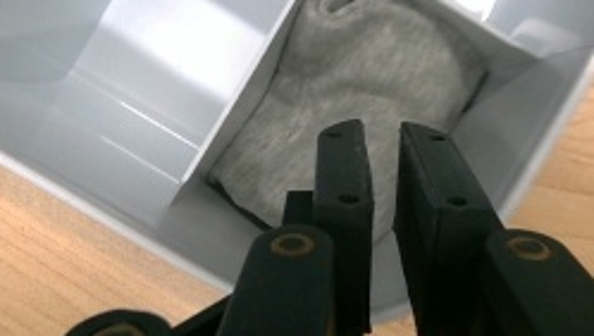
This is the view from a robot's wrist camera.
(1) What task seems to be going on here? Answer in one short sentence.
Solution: A robot gripper seems to be picking up or placing a grey fabric item in a compartment.
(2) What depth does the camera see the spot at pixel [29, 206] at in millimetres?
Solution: 185
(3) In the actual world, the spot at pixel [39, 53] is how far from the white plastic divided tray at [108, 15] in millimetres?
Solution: 31
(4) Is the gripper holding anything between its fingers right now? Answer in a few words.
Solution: No, nothing between its fingers.
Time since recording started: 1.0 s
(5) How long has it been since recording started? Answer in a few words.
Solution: 1.0 s
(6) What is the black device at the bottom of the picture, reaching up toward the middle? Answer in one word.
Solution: Gripper
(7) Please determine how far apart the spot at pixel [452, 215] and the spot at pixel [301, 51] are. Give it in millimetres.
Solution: 80
